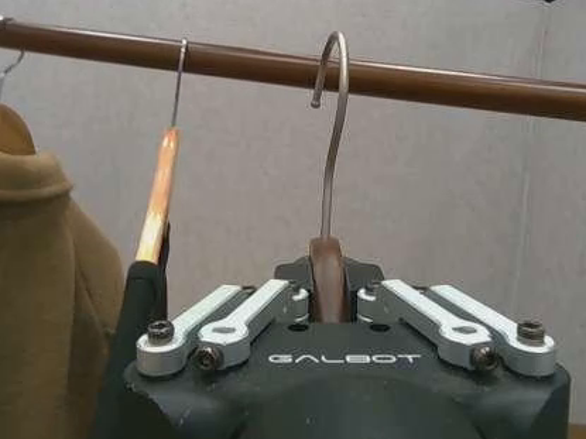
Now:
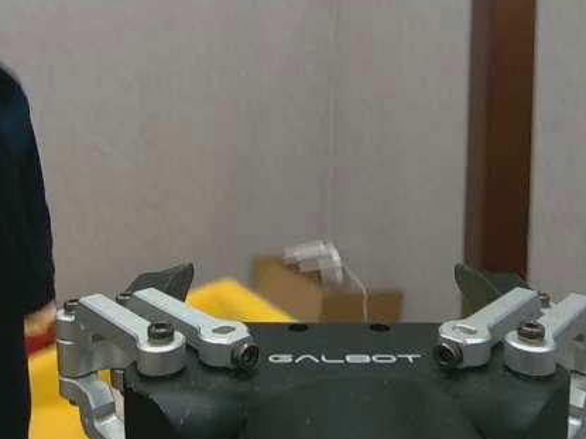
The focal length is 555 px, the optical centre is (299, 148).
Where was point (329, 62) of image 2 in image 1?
[527, 148]
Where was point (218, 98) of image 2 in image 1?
[404, 177]
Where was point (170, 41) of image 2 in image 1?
[362, 117]
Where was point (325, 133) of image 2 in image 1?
[515, 224]
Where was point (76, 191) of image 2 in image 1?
[259, 256]
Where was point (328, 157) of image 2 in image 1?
[516, 250]
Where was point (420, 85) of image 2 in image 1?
out of view
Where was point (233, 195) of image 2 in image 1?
[410, 279]
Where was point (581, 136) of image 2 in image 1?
out of view
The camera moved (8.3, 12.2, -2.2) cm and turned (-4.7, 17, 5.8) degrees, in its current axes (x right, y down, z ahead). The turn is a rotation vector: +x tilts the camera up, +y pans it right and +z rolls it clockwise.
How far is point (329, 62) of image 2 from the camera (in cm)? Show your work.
Same point in image 1: (527, 148)
Lens distortion: small
Corrected for the turn = (527, 148) rotated by (4.7, -17, -5.8) degrees = (348, 90)
Shift in y = 90 - 62 = 28 px
Pixels from centre = 90 - 148 = -58 px
Depth = (focal length · move down - pixels from centre · move ahead) / shift = (555 · 12.2 - (-58) · (-2.2)) / 28 = (6771 - 127.6) / 28 = 6643.4 / 28 = 237.3 cm
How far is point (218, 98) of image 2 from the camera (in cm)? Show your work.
Same point in image 1: (404, 177)
Lens distortion: small
Corrected for the turn = (404, 177) rotated by (4.7, -17, -5.8) degrees = (238, 129)
Shift in y = 129 - 98 = 31 px
Pixels from centre = 129 - 148 = -19 px
Depth = (focal length · move down - pixels from centre · move ahead) / shift = (555 · 12.2 - (-19) · (-2.2)) / 31 = (6771 - 41.8) / 31 = 6729.2 / 31 = 217.1 cm
